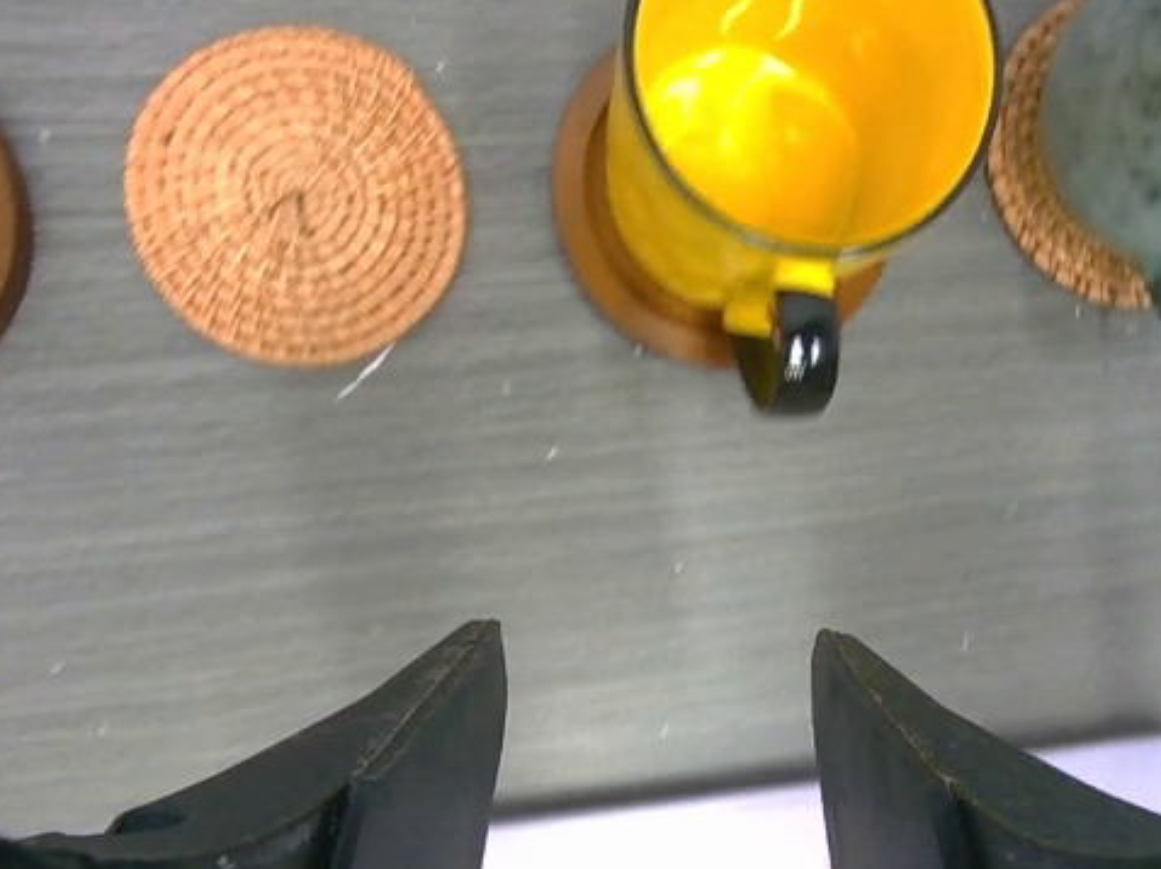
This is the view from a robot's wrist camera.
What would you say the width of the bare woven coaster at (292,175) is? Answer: 3.8 in
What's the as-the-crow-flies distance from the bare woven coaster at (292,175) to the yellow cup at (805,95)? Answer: 6.0 in
